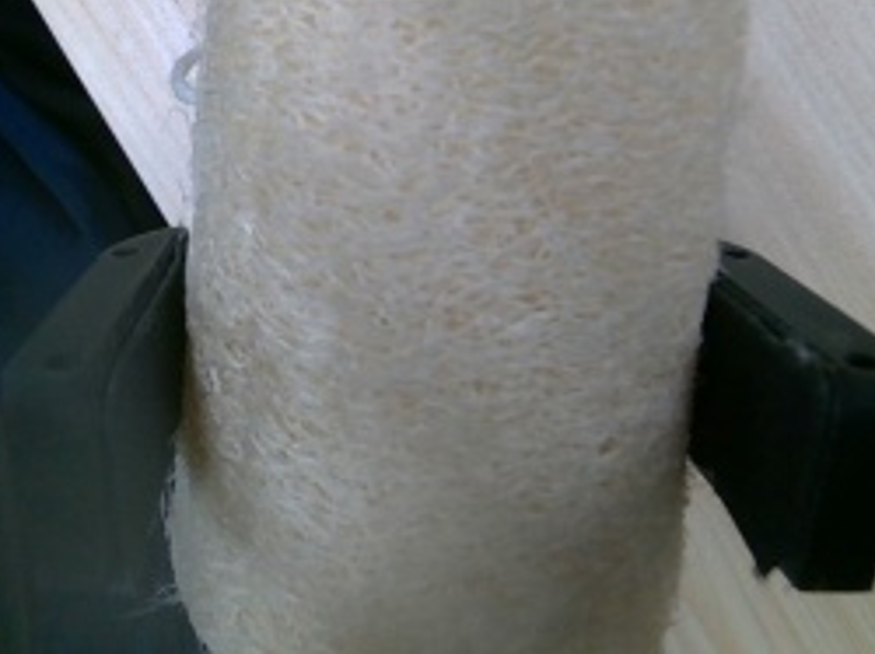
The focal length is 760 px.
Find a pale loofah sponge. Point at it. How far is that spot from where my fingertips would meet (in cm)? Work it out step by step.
Where the fingertips would meet: at (412, 278), depth ≈ 11.2 cm
Pale loofah sponge: at (470, 78), depth ≈ 6.4 cm
Forward = object depth − fingertip depth = 6.4 − 11.2 = -4.8 cm
Right of the fingertips ≈ 0.1 cm
Down from the fingertips ≈ -2.0 cm
Straight-line distance = √(forward² + right² + down²) = √((-4.8)² + 0.1² + (-2.0)²) = 5.2 cm
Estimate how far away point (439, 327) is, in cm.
6.9
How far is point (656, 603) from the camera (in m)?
0.082
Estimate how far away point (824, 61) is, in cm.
13.9
